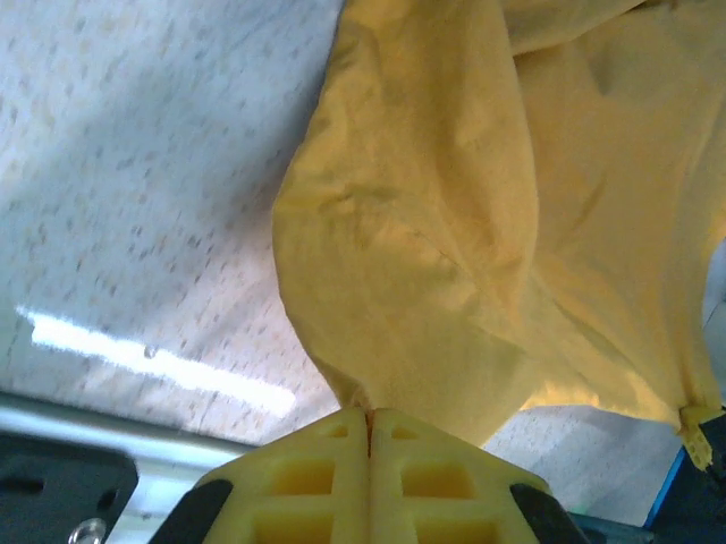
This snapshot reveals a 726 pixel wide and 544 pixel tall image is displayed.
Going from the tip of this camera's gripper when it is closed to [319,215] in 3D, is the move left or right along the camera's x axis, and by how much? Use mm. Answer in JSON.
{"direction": "left", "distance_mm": 23}

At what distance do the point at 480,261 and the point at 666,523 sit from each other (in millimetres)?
717

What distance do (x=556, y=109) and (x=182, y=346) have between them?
0.287 metres

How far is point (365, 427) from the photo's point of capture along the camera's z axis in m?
0.080

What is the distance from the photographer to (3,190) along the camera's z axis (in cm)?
16.2

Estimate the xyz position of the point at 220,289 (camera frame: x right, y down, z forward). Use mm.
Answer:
(-70, 9, 216)

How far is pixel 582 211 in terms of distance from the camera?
0.360 m

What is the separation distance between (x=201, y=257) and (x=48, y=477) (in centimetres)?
11.5

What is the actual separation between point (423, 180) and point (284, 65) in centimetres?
9.8

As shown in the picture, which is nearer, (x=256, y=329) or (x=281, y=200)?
(x=281, y=200)

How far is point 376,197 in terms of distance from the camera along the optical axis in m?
0.240

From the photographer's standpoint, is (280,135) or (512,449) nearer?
(280,135)

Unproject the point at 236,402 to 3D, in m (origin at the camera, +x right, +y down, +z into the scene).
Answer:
(-0.068, 0.071, 0.236)

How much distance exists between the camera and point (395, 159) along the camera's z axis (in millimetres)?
246

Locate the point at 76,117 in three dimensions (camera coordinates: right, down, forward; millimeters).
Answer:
(-110, -59, 168)

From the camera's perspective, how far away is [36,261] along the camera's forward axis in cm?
17.3

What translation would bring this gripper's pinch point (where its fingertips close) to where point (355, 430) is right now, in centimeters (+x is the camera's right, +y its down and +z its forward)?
(-0.3, -0.6, -1.4)

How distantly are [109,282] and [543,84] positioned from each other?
28.8 centimetres

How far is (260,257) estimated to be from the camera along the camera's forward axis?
0.223 metres

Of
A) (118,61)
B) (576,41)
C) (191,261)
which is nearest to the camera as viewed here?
(118,61)

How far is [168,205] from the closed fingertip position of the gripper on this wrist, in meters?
0.147

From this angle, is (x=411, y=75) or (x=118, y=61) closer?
(x=118, y=61)

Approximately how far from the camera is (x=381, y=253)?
236mm

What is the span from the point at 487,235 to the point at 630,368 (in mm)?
264

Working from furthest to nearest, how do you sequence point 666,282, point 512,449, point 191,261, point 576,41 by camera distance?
1. point 666,282
2. point 512,449
3. point 576,41
4. point 191,261

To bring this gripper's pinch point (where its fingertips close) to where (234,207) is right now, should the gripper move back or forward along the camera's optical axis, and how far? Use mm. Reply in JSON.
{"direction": "forward", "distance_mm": 117}

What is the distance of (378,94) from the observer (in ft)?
0.775
